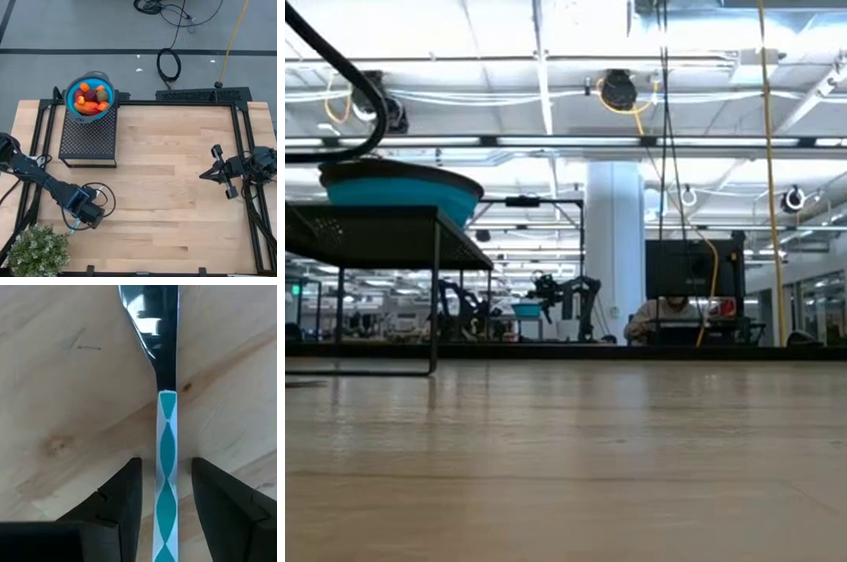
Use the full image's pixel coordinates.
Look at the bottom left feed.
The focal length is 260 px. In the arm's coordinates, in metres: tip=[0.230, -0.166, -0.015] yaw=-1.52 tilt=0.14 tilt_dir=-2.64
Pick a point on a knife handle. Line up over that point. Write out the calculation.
Knife handle: at (166, 474)
Where the gripper would land: (164, 466)
Error right in the image ≈ -0.001 m
Error up in the image ≈ 0.003 m
Image right, in the arm's axes = (cos(yaw), sin(yaw)) = (cos(-1.52), sin(-1.52)) = (0.051, -0.999)
Image up, in the arm's axes = (-sin(yaw), cos(yaw)) = (0.999, 0.051)
Move = error right × image right + error up × image up = -0.001 × (0.051, -0.999) + 0.003 × (0.999, 0.051) = (0.003, 0.001) m
New position = tip + move = (0.230, -0.166) + (0.003, 0.001) = (0.233, -0.165) m
Length of the move = √(0.003² + 0.001²) = 0.003 m
Already lined up (within 0.02 m)? 0.003 < 0.02, so yes
